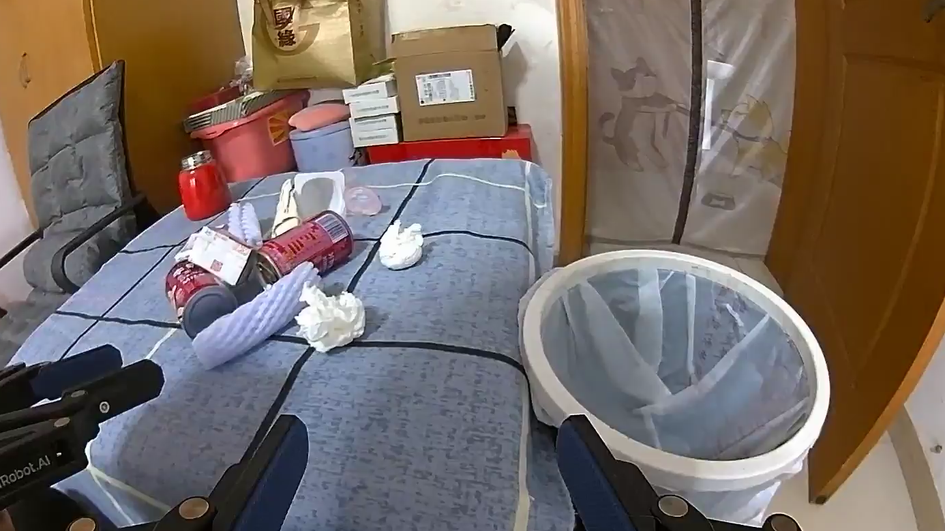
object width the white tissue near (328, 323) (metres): 0.048
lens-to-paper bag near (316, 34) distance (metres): 0.775
